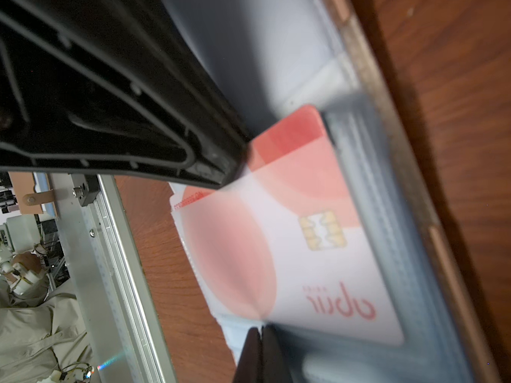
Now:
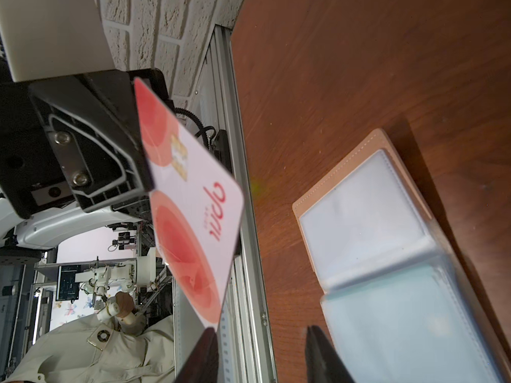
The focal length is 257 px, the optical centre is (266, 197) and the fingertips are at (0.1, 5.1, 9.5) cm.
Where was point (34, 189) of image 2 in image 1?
out of view
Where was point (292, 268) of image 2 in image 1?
[149, 195]
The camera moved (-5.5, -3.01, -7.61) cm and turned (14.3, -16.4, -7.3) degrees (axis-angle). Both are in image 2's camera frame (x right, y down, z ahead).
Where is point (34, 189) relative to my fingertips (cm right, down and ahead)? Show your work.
Match in image 1: out of view, so can't triangulate
Depth by eye ≈ 15.6 cm
Right of the camera = (x - centre x) · depth / focal length = (34 - 266) · 15.6 / 257 = -14.1 cm
Down from the camera = (y - centre y) · depth / focal length = (189 - 197) · 15.6 / 257 = -0.5 cm
Offset = (right, down, depth) - fingertips = (-14.1, -0.5, 15.6) - (0.1, 5.1, 9.5) = (-14.2, -5.6, 6.1) cm
Would the fingertips close on that exact spot? no
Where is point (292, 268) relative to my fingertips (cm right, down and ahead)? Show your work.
Match in image 1: (149, 195)
Lens distortion: small
Corrected for the turn = (149, 195) rotated by (-14.3, 16.4, 7.3) degrees = (225, 248)
Parallax in x = 225 - 292 = -67 px
Pixels from centre = 225 - 266 = -41 px
Depth = (focal length · move right - pixels from centre · move ahead) / parallax = (257 · (-5.5) - (-41) · (-7.61)) / (-67) = (-1413.5 - 312.01) / (-67) = -1725.51 / (-67) = 25.8 cm
Right of the camera ≈ 2.6 cm
Down from the camera ≈ 6.6 cm
Offset = (right, down, depth) - fingertips = (2.6, 6.6, 25.8) - (0.1, 5.1, 9.5) = (2.5, 1.5, 16.3) cm
Would the fingertips close on that exact spot? no
